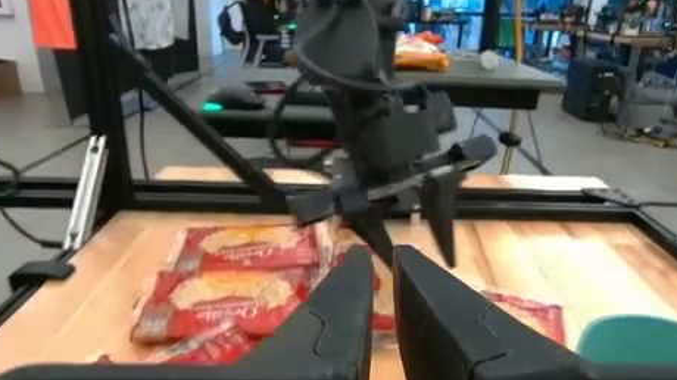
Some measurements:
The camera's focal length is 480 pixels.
Measure the surface at x=306, y=125 to the surface at x=343, y=314, straight line. A rough figure will do.
It comes to 87 cm.
Measure the surface at x=178, y=358 to the surface at x=562, y=130, straight line. A rough figure will do.
It comes to 441 cm.
Measure the surface at x=459, y=159 to the surface at x=423, y=130, straight line. A rough figure will do.
It comes to 7 cm.
Need depth of the surface at x=178, y=358 from the camera. A rough figure will do.
Maybe 38 cm.
How much distance separates the camera from the surface at x=562, y=130? A rough figure will do.
419 cm, roughly.
Find the distance between the surface at x=306, y=125 and the camera. A rough figure will do.
Looks like 93 cm.
Depth estimate for the surface at x=343, y=314, please. A rough figure will do.
7 cm or so.
Between the surface at x=599, y=137 and the surface at x=423, y=130, what's closest to the camera?
The surface at x=423, y=130 is closer.
